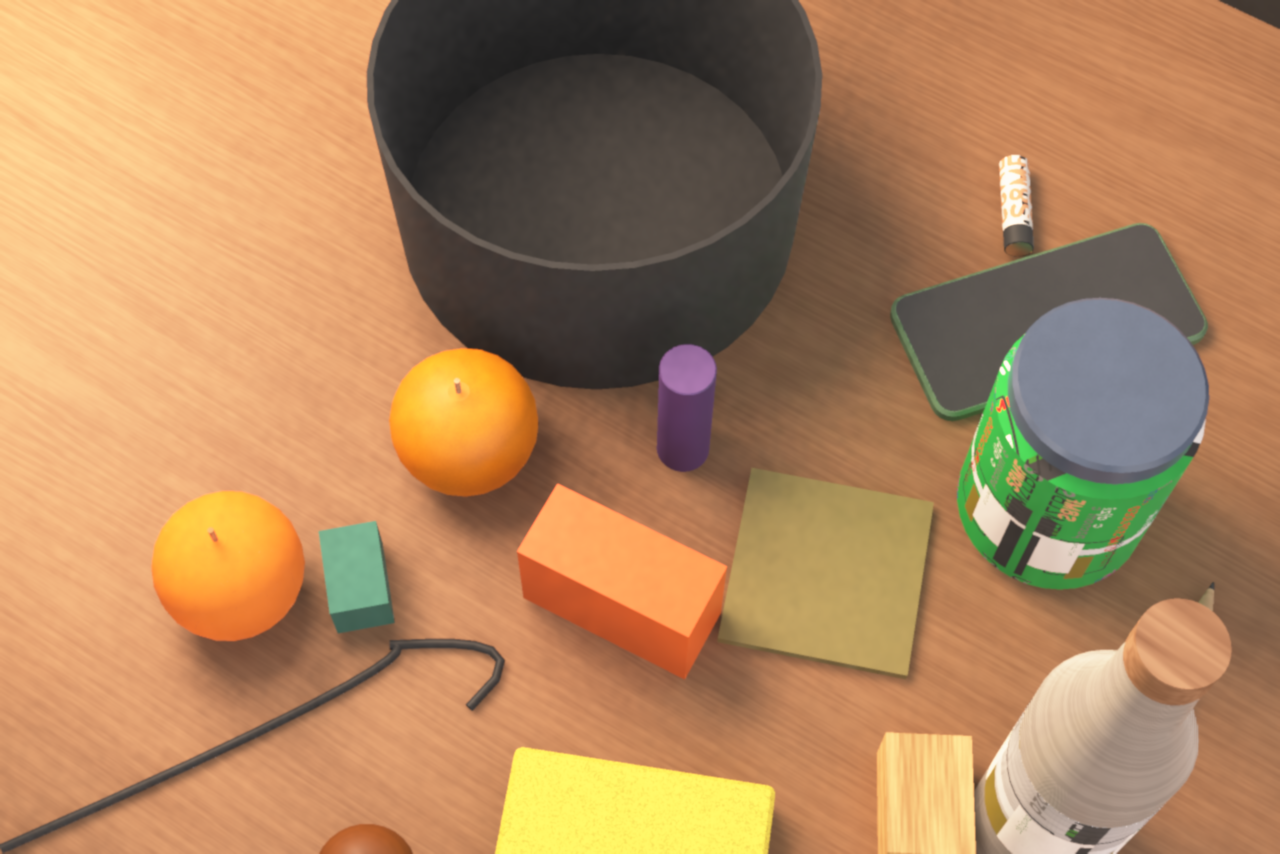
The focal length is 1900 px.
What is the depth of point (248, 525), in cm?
80.0
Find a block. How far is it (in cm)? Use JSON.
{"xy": [621, 580], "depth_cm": 79.3}
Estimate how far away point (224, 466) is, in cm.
87.5
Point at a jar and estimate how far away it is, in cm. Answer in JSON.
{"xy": [1082, 442], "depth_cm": 74.3}
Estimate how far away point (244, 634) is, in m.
0.810
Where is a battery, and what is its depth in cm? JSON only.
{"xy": [1016, 206], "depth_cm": 92.2}
